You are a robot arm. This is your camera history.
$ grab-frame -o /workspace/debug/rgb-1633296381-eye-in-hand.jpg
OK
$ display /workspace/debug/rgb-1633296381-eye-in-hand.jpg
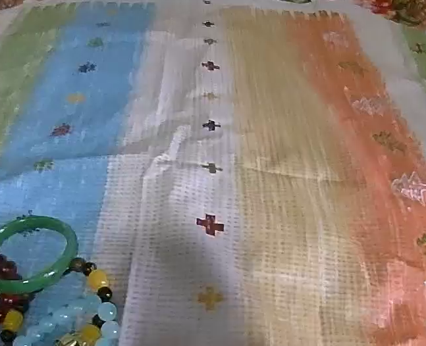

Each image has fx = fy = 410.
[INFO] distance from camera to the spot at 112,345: 216 millimetres
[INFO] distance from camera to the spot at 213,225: 286 millimetres
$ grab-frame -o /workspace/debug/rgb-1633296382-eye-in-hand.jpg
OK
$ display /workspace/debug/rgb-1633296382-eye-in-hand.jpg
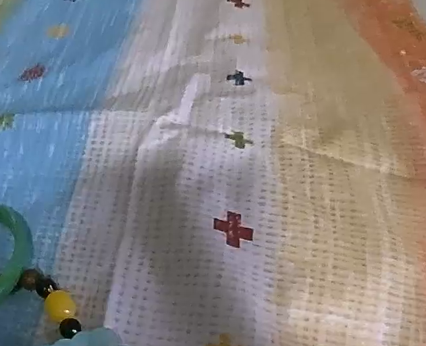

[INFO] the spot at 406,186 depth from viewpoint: 228 millimetres
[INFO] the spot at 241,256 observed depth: 183 millimetres
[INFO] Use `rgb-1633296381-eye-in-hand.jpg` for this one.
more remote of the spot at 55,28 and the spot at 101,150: The spot at 55,28
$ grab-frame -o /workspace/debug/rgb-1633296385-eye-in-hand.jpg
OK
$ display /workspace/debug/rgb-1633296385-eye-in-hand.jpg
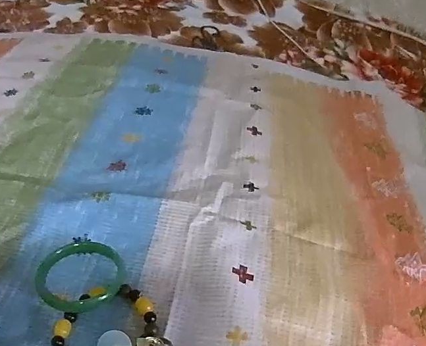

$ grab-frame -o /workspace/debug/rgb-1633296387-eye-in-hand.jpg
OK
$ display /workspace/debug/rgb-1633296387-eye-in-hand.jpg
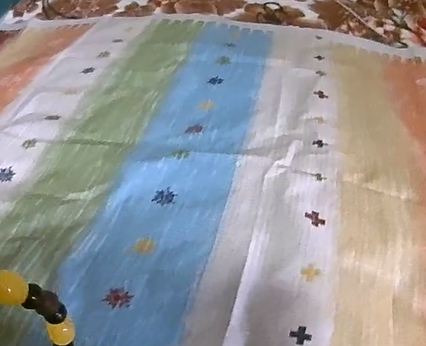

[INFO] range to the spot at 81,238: 339 millimetres
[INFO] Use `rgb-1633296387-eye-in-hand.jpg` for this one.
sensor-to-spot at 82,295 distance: 292 millimetres
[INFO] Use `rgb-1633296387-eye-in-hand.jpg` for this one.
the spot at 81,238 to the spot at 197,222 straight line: 104 millimetres
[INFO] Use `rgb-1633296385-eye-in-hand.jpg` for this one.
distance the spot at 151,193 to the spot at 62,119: 174 millimetres
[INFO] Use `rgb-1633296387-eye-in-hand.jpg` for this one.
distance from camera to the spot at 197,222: 353 millimetres
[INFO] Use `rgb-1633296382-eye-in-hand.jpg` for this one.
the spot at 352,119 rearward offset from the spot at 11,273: 95 millimetres
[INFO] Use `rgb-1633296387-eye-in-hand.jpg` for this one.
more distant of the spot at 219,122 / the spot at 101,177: The spot at 219,122
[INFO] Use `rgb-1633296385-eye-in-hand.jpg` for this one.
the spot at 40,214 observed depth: 349 millimetres
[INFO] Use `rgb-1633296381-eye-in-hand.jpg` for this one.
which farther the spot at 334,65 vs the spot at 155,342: The spot at 334,65
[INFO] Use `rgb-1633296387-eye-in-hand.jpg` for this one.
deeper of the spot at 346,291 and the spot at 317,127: The spot at 317,127
